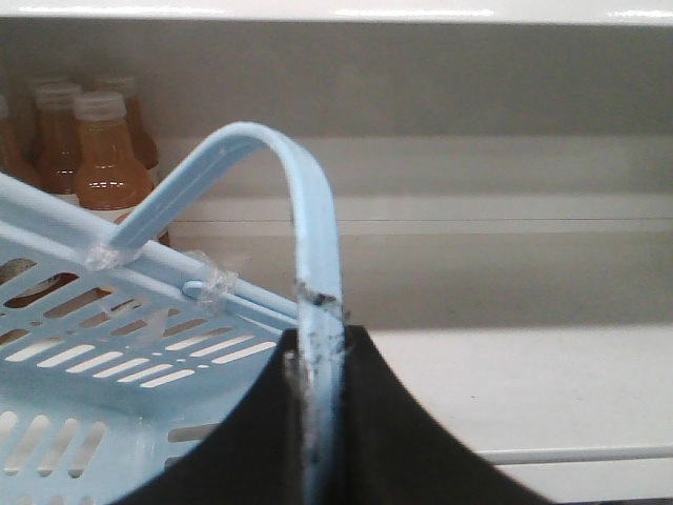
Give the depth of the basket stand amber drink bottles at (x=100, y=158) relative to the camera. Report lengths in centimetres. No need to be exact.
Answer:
~40 centimetres
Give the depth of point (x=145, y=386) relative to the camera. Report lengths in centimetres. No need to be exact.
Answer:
~31 centimetres
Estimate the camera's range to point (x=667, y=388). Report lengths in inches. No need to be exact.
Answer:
~16 inches
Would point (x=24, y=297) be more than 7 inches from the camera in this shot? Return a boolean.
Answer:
True
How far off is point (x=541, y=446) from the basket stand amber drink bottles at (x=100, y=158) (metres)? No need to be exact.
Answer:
~0.38 metres
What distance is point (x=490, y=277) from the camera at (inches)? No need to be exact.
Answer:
~21 inches
